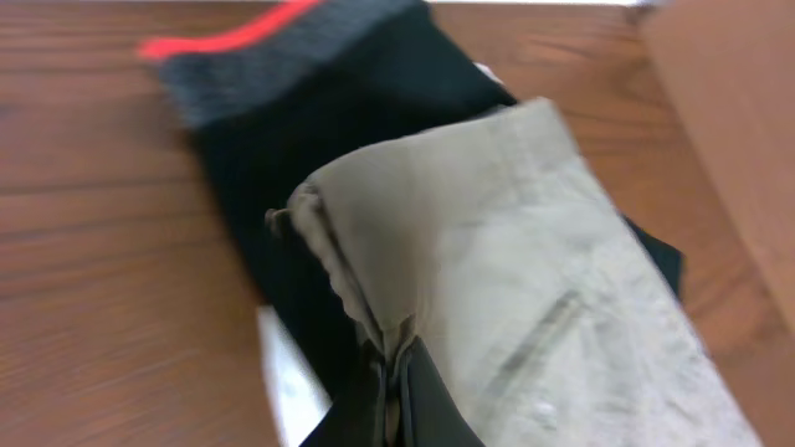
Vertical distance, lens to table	0.222 m.
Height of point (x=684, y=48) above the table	0.022 m.
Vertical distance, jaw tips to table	0.127 m.
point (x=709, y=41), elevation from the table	0.040 m.
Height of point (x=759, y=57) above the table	0.064 m.
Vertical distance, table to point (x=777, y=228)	0.026 m.
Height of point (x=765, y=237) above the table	0.016 m.
